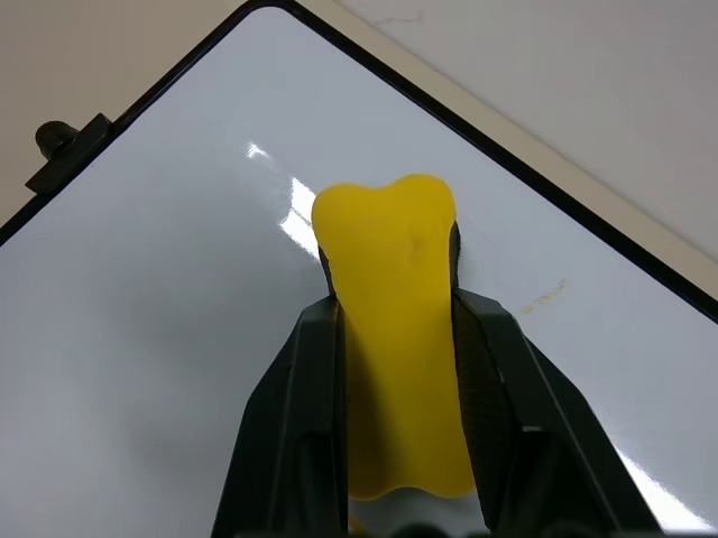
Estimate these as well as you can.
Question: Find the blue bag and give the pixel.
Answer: Not in frame.

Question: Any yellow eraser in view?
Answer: Yes.

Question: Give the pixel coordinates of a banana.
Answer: Not found.

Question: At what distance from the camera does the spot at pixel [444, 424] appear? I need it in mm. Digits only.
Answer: 90

